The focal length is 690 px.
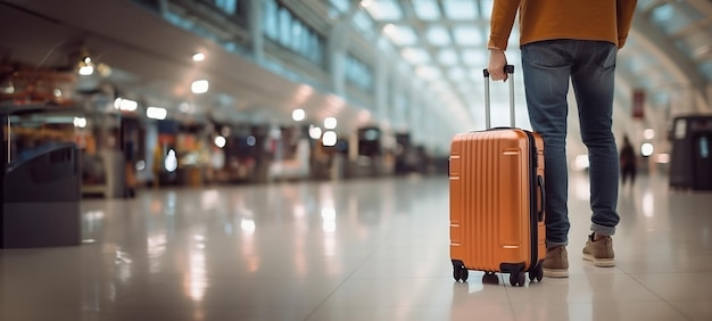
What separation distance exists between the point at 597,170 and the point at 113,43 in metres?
9.53

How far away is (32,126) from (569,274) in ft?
24.0

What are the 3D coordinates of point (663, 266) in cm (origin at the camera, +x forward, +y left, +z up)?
(405, -181, -62)

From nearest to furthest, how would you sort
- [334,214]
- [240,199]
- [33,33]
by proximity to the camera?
[33,33] → [334,214] → [240,199]

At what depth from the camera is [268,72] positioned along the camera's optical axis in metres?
20.1

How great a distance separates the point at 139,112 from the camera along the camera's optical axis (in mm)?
16641

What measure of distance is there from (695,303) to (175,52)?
14.0 m

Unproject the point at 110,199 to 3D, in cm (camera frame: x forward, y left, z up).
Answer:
(1683, 597, -96)

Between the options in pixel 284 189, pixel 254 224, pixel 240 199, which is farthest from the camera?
pixel 284 189

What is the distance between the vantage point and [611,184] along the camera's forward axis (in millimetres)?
4078

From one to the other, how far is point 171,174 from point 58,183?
81.6 feet

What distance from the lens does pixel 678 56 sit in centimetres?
1315

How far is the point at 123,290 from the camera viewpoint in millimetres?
3650

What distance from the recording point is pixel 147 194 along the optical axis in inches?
840

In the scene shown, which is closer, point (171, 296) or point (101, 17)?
point (171, 296)

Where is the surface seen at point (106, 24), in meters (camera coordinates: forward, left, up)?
(10.72, 3.88, 2.11)

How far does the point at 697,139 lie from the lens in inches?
636

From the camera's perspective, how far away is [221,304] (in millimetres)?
3158

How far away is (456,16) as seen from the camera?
30.4 metres

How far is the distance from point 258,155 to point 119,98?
68.3 ft

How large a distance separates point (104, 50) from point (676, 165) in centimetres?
1307

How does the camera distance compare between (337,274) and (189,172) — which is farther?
(189,172)

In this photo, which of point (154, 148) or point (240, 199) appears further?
point (154, 148)
